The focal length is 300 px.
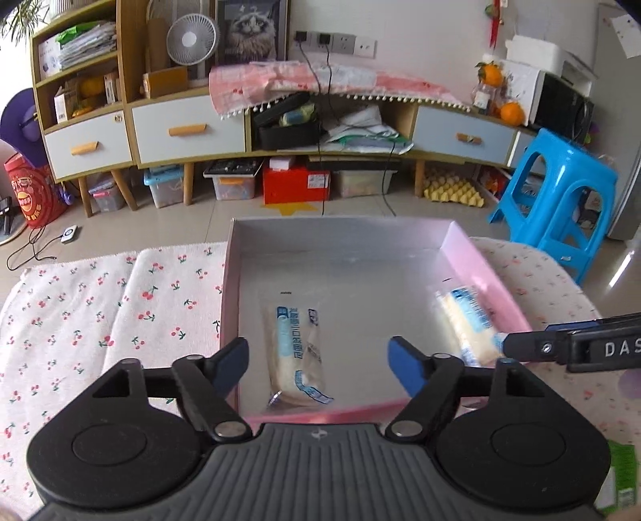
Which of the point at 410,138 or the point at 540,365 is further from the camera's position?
the point at 410,138

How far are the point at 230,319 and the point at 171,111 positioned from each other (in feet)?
2.689

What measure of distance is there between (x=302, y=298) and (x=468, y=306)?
159mm

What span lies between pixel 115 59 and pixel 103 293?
992mm

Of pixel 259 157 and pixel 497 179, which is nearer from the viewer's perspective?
pixel 259 157

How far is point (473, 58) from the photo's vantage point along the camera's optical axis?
91.4cm

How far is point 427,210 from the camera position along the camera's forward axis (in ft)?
3.484

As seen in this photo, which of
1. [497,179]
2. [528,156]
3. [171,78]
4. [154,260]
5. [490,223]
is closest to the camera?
[154,260]

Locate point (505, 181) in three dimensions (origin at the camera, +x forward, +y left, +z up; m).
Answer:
(1.137, -0.868, 0.423)

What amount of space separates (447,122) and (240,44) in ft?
2.608

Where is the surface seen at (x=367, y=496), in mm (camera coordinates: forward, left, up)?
(40, -9, -38)

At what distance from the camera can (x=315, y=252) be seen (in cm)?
32.6

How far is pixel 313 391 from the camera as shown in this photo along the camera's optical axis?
0.185m

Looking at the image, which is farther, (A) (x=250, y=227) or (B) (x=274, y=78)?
(B) (x=274, y=78)

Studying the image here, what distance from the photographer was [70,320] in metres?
0.226

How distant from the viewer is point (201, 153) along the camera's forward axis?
0.848 m

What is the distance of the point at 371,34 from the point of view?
0.865m

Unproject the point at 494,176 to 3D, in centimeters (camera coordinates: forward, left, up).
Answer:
(121.7, -86.2, 46.8)

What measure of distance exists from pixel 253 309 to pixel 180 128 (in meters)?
0.782

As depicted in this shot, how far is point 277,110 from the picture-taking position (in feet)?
2.563

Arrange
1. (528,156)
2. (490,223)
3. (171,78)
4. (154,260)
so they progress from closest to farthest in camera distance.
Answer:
1. (154,260)
2. (171,78)
3. (528,156)
4. (490,223)

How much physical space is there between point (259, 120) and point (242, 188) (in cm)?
26.2

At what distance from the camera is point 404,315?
0.275 metres
